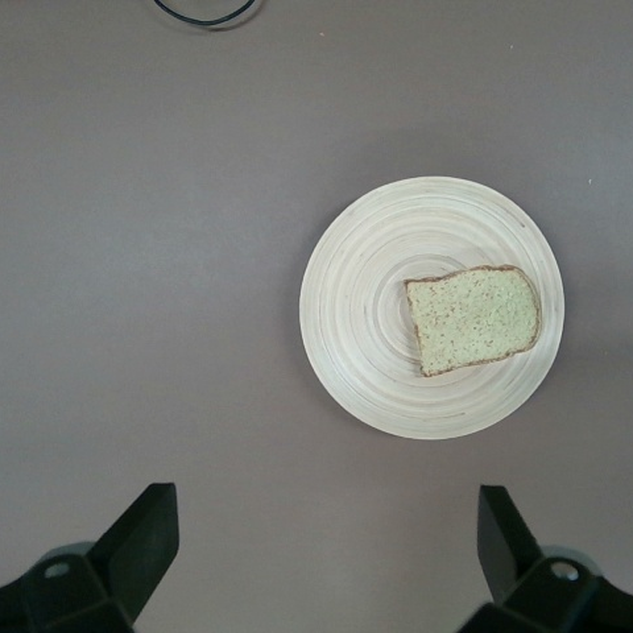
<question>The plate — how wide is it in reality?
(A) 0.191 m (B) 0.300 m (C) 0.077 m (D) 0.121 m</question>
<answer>B</answer>
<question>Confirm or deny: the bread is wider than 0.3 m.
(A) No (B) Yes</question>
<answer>A</answer>
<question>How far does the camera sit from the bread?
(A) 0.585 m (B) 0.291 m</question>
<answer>A</answer>
